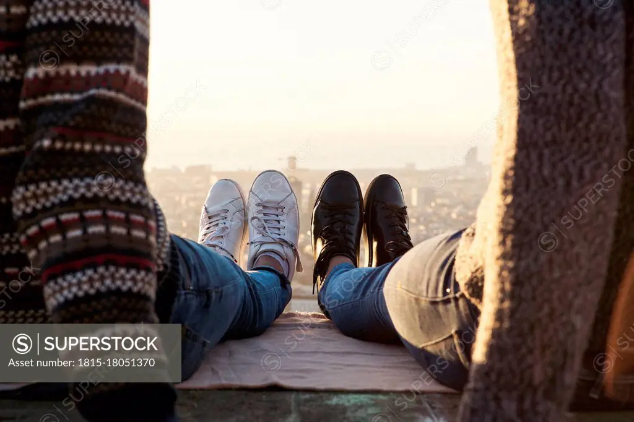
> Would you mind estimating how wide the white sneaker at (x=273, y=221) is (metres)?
0.10
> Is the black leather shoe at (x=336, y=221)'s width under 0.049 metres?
No.
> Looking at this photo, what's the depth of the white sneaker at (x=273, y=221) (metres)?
1.35
